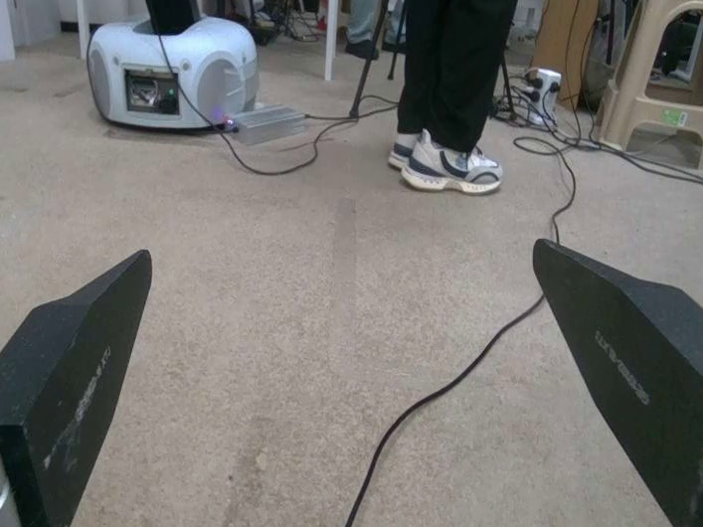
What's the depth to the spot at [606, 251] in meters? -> 1.139
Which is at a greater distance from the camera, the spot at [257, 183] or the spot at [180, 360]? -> spot at [257, 183]
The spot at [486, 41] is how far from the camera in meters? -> 1.156
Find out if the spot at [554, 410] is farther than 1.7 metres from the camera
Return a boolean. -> False
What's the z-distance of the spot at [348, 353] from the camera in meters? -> 0.770
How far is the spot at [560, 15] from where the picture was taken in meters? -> 2.061
